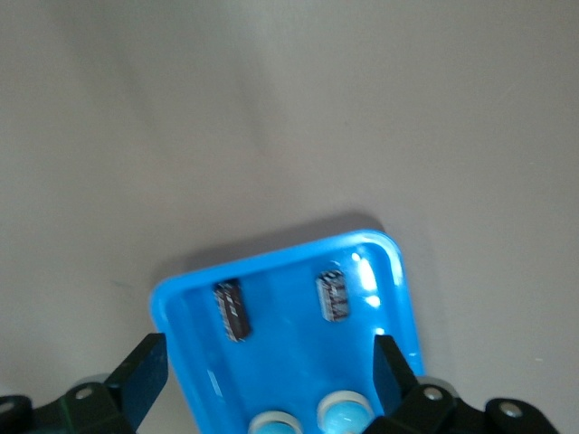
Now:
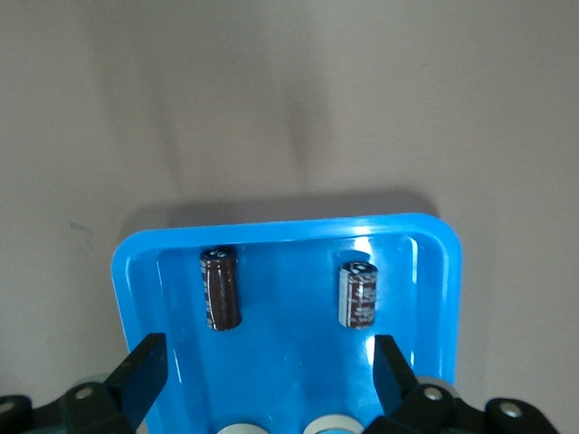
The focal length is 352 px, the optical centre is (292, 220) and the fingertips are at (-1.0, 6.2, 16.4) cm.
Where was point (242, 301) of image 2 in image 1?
[251, 316]
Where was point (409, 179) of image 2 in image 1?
[355, 204]
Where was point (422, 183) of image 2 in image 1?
[365, 205]
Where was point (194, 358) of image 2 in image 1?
[223, 365]
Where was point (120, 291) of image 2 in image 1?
[159, 326]
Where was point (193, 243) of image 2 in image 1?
[205, 281]
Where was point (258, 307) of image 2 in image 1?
[264, 319]
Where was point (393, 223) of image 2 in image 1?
[349, 239]
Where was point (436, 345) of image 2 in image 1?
[400, 325]
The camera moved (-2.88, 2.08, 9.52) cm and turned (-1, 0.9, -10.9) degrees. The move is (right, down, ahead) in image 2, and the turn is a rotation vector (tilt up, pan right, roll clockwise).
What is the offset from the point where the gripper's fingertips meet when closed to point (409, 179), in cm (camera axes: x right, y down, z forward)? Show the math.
In image 1: (355, 204)
Lens distortion: small
With the camera's turn undone = (355, 204) rotated by (1, -0.9, 10.9) degrees = (352, 210)
Disparity in x = 352 − 409 = -57 px
Pixels from centre = 352 − 292 = 60 px
Depth = (focal length × move right − pixels from centre × move ahead) ÷ disparity = (352 × (-2.88) − 60 × 9.52) ÷ (-57) = (-1013.76 − 571.2) ÷ (-57) = -1584.96 ÷ (-57) = 27.8 cm
Right of the camera = (x − centre x) × depth ÷ focal length = (409 − 292) × 27.8 ÷ 352 = 9.2 cm
Down from the camera = (y − centre y) × depth ÷ focal length = (179 − 220) × 27.8 ÷ 352 = -3.2 cm
Offset = (right, down, depth) − fingertips = (9.2, -3.2, 27.8) − (-1.0, 6.2, 16.4) = (10.2, -9.4, 11.4) cm
Between the fingers? no
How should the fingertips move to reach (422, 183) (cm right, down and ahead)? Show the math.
In image 1: (365, 205)
Lens distortion: small
With the camera's turn undone = (365, 205) rotated by (1, -0.9, 10.9) degrees = (361, 212)
Disparity in x = 361 − 422 = -61 px
Pixels from centre = 361 − 292 = 69 px
Depth = (focal length × move right − pixels from centre × move ahead) ÷ disparity = (352 × (-2.88) − 69 × 9.52) ÷ (-61) = (-1013.76 − 656.88) ÷ (-61) = -1670.64 ÷ (-61) = 27.4 cm
Right of the camera = (x − centre x) × depth ÷ focal length = (422 − 292) × 27.4 ÷ 352 = 10.1 cm
Down from the camera = (y − centre y) × depth ÷ focal length = (183 − 220) × 27.4 ÷ 352 = -2.9 cm
Offset = (right, down, depth) − fingertips = (10.1, -2.9, 27.4) − (-1.0, 6.2, 16.4) = (11.1, -9.1, 11.0) cm
Between the fingers? no
